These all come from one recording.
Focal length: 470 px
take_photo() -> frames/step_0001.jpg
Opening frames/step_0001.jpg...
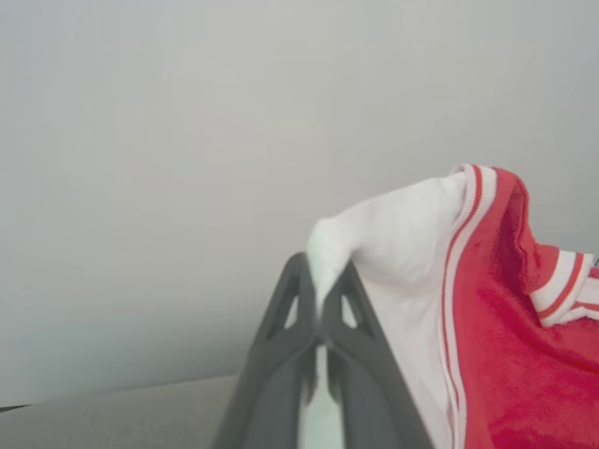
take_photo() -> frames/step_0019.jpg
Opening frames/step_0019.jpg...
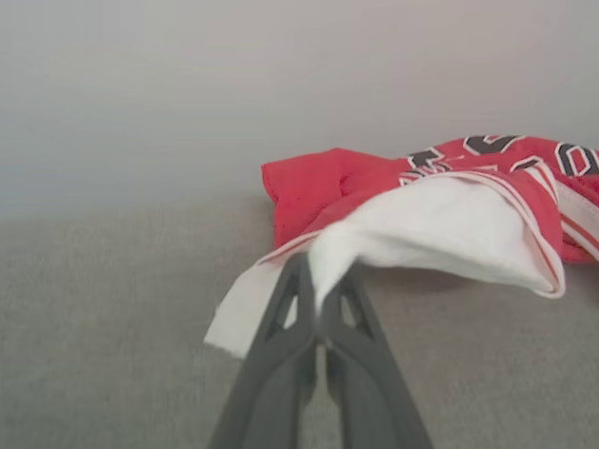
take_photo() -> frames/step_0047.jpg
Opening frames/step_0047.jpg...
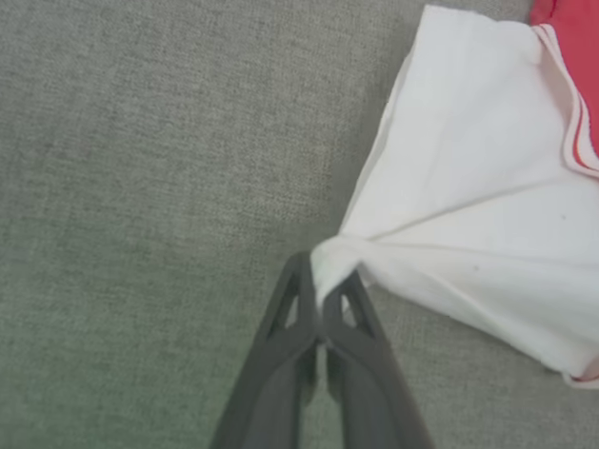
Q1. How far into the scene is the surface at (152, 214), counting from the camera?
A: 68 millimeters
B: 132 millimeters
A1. B

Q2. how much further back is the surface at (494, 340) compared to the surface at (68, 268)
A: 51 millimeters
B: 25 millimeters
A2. B

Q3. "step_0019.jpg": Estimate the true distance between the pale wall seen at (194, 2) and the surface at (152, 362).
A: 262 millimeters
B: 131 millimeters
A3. A

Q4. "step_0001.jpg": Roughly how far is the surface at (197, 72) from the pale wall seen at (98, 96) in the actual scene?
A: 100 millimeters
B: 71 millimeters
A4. A

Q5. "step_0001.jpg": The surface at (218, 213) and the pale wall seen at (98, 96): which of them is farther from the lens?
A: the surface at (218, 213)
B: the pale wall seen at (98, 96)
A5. A

